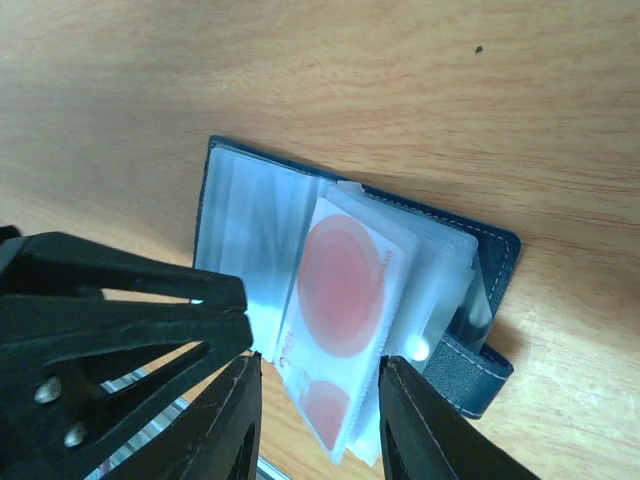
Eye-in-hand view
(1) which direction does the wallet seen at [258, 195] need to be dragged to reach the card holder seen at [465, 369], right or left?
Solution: right
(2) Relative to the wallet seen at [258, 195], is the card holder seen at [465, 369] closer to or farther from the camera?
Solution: closer
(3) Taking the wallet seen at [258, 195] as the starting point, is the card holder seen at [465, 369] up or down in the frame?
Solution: down
